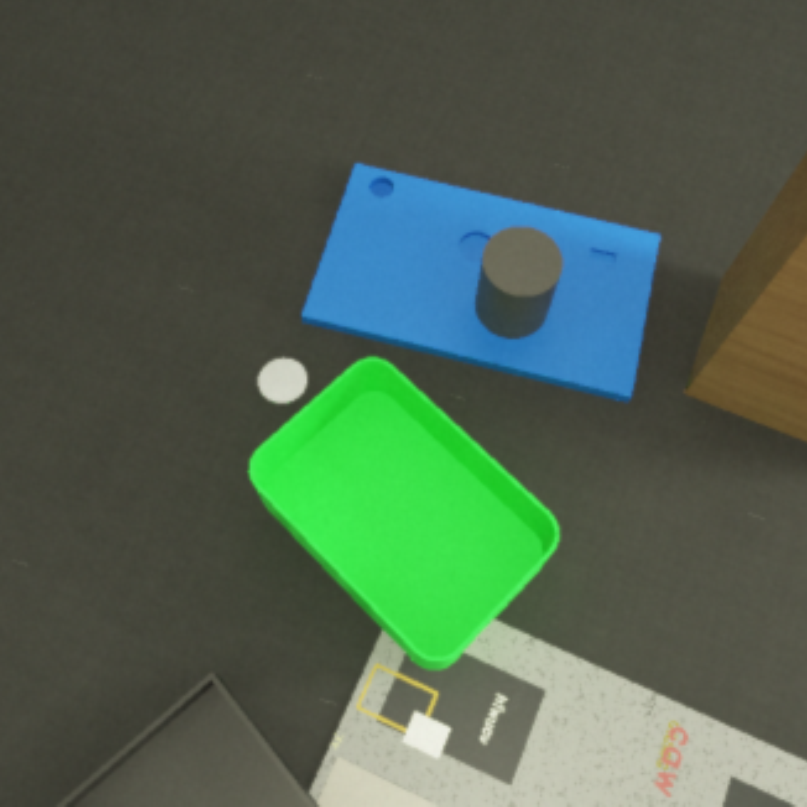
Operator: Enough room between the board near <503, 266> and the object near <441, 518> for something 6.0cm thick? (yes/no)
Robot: no
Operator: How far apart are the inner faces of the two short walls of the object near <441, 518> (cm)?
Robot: 12.6cm
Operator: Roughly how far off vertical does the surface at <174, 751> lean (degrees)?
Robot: 90°
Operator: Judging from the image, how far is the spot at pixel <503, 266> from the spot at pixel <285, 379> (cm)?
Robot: 13.0cm
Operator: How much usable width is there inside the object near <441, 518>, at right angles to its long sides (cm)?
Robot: 8.4cm
